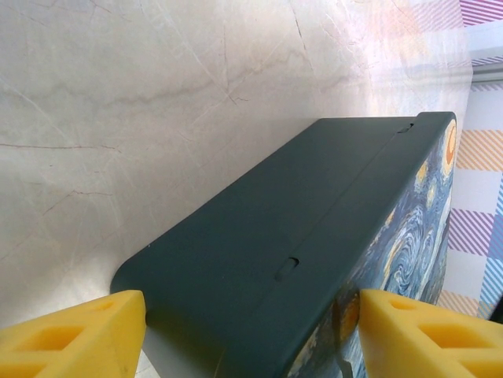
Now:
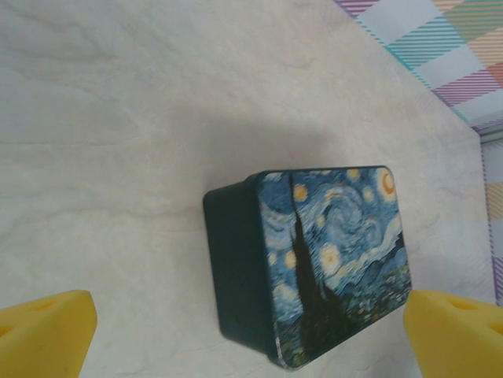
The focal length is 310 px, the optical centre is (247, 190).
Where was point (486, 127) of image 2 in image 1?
[482, 64]
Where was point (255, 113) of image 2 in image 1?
out of view
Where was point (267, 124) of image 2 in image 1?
out of view
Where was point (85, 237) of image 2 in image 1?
out of view
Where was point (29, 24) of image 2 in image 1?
out of view
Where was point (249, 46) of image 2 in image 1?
out of view
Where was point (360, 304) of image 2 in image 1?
hidden
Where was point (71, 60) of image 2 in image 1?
out of view
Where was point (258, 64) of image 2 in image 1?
out of view
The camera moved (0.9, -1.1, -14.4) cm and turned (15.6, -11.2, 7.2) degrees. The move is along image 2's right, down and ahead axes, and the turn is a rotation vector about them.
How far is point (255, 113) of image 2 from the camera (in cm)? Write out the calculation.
Same point in image 1: out of view, so can't triangulate
Depth ≈ 30.8 cm
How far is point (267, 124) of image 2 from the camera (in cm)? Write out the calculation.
Same point in image 1: out of view, so can't triangulate
Depth ≈ 31.5 cm
